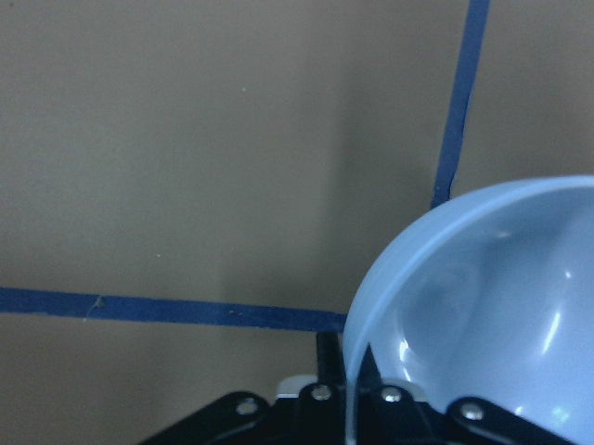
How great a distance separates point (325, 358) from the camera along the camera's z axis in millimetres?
143

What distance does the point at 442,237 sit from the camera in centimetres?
14.3

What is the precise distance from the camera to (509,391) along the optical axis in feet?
0.594

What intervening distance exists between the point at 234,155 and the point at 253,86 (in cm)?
3.0

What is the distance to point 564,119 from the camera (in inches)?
8.48

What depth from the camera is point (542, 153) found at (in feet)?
0.707

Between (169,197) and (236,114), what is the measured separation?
45 millimetres

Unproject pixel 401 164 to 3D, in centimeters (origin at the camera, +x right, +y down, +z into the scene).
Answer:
(4.8, -2.8, 20.1)

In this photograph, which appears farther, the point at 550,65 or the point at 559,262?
the point at 550,65

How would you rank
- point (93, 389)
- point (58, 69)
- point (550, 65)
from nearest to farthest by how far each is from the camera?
1. point (58, 69)
2. point (93, 389)
3. point (550, 65)

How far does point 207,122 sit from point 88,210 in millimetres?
60

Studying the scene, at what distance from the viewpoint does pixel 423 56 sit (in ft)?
0.641

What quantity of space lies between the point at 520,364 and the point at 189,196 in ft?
0.515

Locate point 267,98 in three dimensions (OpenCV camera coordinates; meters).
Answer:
(-0.014, -0.054, 0.184)

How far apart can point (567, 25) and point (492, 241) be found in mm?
121

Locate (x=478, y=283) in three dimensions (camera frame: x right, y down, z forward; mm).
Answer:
(76, 25, 183)

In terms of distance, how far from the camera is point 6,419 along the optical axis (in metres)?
0.180

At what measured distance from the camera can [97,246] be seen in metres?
0.178

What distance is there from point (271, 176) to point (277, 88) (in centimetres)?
3.8

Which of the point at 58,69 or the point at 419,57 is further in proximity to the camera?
the point at 419,57

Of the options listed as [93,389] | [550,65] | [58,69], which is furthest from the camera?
[550,65]

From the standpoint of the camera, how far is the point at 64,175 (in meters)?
0.172

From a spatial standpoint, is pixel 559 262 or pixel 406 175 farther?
pixel 406 175
